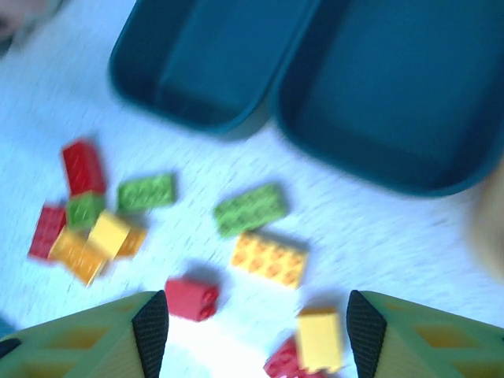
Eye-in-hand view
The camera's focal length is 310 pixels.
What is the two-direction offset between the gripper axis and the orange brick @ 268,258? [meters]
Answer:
The sideways and vertical offset from the gripper's axis to the orange brick @ 268,258 is 0.011 m to the right and 0.098 m down.
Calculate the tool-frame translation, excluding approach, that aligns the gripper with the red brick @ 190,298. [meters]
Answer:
The sideways and vertical offset from the gripper's axis to the red brick @ 190,298 is 0.056 m to the left and 0.129 m down.
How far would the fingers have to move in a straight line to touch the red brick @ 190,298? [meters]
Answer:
It measures 0.192 m.
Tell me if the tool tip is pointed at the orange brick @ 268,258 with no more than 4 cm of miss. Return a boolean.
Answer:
false
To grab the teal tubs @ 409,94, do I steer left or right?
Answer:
Right, judging by the image.
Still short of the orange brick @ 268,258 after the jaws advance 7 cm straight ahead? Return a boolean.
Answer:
true
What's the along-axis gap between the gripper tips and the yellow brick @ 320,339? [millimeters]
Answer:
It's 93 mm.
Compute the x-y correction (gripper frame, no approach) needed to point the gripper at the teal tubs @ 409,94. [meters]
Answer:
The alignment correction needed for the teal tubs @ 409,94 in gripper coordinates is 0.139 m to the right and 0.029 m up.
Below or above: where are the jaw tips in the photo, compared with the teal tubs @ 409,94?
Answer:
The jaw tips appear below the teal tubs @ 409,94 in the photo.
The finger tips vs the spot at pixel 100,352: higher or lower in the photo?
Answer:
The finger tips are higher in the photo.
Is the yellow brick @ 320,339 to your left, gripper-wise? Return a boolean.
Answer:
false
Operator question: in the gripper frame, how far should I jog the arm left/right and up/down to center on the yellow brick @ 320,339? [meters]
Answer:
The gripper should go 0.050 m to the right and 0.133 m down.
